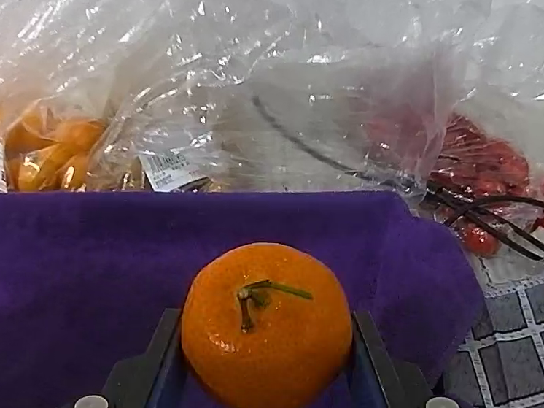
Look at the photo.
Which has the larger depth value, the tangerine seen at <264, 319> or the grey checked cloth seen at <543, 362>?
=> The farther one is the grey checked cloth.
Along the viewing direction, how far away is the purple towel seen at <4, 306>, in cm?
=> Its depth is about 23.6 cm.
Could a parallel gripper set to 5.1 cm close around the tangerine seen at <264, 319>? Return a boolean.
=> true
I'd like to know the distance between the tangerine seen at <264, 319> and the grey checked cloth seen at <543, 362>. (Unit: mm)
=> approx 190 mm
